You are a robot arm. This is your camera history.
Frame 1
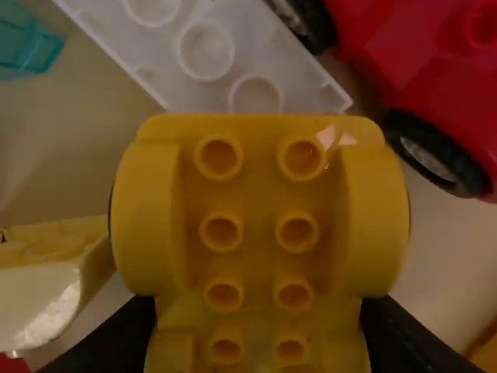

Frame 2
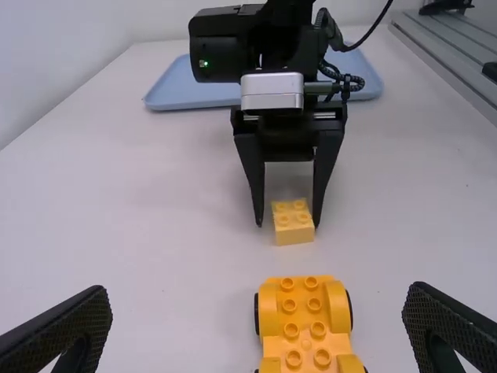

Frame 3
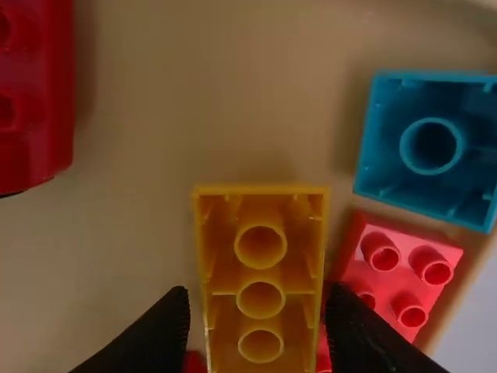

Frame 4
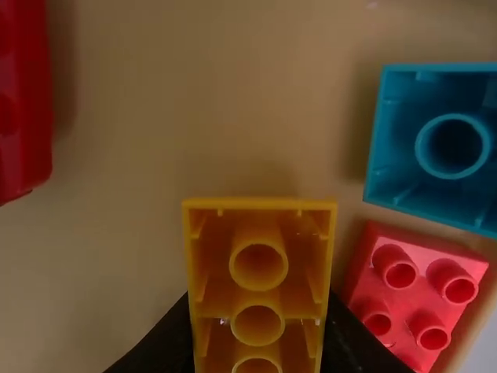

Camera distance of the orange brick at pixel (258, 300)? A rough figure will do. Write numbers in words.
seven centimetres
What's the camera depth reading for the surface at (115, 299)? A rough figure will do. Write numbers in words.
ten centimetres
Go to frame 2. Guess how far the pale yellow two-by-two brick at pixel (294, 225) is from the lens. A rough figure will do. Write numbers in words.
twenty-five centimetres
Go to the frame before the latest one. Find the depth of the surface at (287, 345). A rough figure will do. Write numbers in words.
nine centimetres
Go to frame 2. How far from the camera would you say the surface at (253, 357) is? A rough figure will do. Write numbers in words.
nineteen centimetres
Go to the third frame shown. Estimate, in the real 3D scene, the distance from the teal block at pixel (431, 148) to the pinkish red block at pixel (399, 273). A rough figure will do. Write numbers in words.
four centimetres
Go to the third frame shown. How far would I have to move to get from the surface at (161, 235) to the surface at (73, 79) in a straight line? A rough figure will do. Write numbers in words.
five centimetres
